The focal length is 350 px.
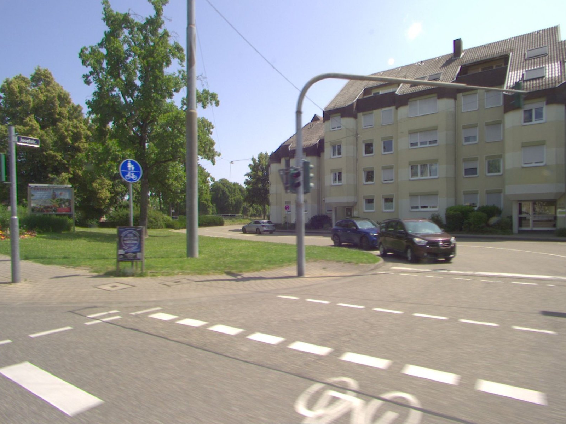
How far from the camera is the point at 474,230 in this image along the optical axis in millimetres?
24719

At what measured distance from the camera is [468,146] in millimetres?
28756

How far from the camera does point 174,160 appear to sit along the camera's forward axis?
24.5m

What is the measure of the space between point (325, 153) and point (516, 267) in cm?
2689

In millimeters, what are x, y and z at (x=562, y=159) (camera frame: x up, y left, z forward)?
(3268, -18057, 21421)

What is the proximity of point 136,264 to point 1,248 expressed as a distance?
7.02m

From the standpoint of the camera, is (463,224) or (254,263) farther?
(463,224)

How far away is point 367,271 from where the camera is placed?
10.6 metres

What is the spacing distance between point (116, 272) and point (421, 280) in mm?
7991

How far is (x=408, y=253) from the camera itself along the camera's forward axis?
13174 millimetres

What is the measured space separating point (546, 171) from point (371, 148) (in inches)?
731

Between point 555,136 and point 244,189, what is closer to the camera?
point 555,136

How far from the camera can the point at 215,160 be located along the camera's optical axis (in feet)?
214

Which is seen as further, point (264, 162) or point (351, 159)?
point (264, 162)

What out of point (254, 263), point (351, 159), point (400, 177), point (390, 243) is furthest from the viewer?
point (351, 159)

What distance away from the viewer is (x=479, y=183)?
2823 cm

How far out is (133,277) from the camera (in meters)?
9.13

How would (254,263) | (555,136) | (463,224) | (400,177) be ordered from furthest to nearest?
1. (400,177)
2. (463,224)
3. (555,136)
4. (254,263)

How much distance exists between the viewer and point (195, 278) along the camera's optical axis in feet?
30.1

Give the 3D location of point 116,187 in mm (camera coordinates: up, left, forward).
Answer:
(2867, 20120, 43593)

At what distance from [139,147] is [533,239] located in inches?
1051

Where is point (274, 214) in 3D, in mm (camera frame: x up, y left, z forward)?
(-287, 1028, 46282)

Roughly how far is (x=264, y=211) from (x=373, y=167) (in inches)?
1551
